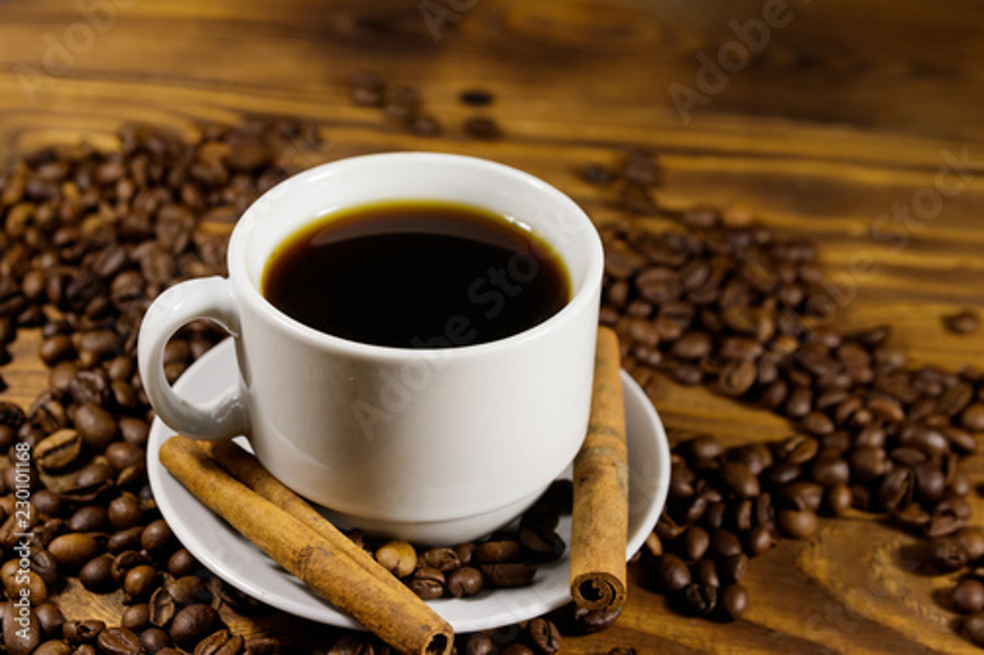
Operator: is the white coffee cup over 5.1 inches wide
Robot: No.
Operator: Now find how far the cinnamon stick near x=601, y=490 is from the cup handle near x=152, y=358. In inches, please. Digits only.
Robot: 4.2
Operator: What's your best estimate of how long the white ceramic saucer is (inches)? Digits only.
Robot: 4.4
